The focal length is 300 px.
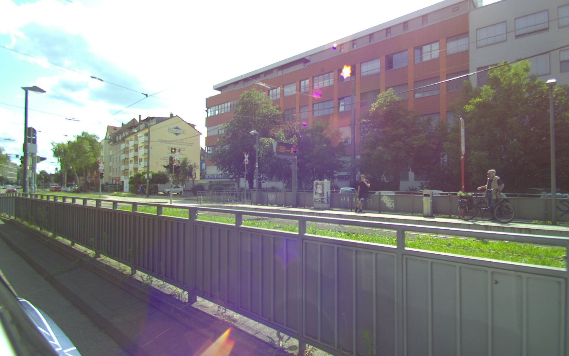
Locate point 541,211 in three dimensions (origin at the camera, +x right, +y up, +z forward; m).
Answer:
(8.70, -1.11, 9.84)

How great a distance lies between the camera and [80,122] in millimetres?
32645

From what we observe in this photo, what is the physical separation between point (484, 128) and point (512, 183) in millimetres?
4254

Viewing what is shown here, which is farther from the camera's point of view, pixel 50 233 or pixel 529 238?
pixel 529 238

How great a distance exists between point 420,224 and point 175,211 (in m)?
13.3

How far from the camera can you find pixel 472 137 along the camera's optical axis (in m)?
20.8

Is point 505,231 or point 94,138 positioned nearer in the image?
point 505,231

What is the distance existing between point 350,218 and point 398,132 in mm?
14120

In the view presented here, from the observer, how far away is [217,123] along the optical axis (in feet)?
207

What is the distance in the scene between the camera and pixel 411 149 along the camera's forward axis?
22.6 m

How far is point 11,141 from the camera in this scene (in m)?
45.2

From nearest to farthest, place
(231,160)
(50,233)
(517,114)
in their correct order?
(50,233) < (517,114) < (231,160)

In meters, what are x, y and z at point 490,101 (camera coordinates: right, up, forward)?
(14.48, 5.05, 20.31)

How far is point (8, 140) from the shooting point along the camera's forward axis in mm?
44959

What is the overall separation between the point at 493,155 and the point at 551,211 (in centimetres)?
1452

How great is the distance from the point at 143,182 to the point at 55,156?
45.8 metres

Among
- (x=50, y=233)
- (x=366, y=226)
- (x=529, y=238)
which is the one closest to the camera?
(x=50, y=233)

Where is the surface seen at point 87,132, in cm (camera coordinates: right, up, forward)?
(-4859, 1090, 7450)

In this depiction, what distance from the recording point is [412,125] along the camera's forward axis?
24.6 metres

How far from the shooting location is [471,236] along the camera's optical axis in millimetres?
8896

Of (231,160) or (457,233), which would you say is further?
(231,160)

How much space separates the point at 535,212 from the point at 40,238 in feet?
47.3

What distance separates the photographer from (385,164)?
23374 millimetres
